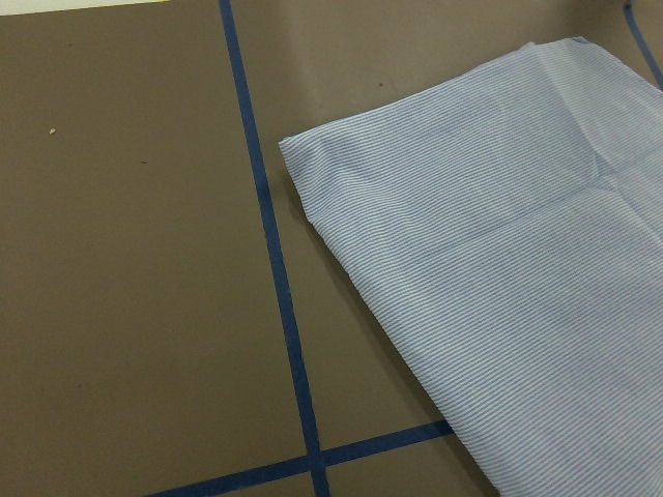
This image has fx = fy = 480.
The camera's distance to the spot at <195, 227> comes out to 35.9cm.
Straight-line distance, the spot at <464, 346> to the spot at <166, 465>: 21.6cm.
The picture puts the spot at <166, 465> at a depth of 30.4cm.
